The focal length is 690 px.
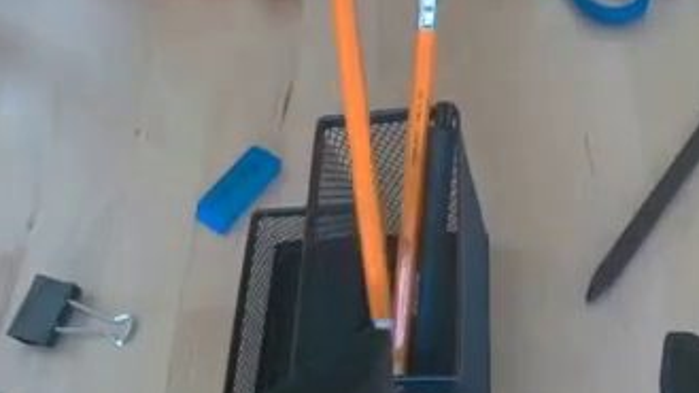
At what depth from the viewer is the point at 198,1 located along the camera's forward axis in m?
0.48

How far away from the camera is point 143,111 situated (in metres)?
0.44

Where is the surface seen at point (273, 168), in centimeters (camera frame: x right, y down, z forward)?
(-3.8, -1.4, 38.2)

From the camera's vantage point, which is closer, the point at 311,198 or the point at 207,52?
the point at 311,198

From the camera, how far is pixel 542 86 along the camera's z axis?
371 millimetres

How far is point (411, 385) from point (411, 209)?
0.07 metres

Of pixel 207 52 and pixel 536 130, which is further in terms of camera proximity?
pixel 207 52

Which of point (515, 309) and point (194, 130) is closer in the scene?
point (515, 309)

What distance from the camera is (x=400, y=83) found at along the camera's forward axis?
39.8 cm

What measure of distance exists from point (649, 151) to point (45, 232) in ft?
1.06

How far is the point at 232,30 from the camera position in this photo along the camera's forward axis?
0.46m

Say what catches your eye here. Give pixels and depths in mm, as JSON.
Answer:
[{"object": "black pen", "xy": [663, 196], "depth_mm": 314}, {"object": "orange pencil", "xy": [419, 154], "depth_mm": 252}, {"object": "blue eraser", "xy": [241, 190], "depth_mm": 378}]

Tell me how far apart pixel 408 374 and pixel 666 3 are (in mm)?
286

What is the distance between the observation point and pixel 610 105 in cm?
35.3

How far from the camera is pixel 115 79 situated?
45.7cm

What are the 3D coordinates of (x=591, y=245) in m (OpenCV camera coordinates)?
(0.116, 0.023, 0.315)

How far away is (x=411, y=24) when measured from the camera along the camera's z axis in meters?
0.42

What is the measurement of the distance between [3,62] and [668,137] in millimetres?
414
